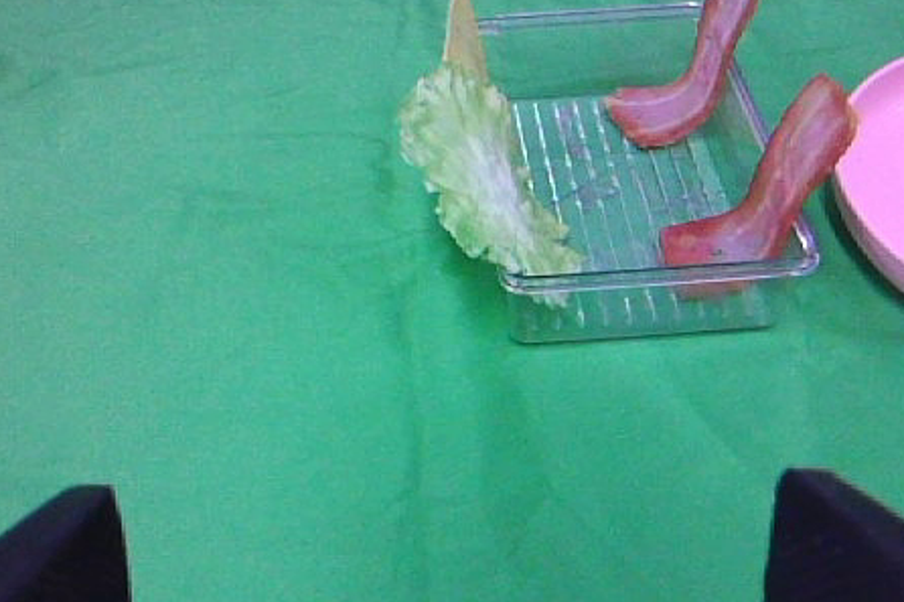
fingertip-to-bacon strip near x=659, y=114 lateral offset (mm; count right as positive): +123
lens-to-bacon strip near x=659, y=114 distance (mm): 537
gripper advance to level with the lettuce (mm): 332
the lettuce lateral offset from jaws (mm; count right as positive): +11
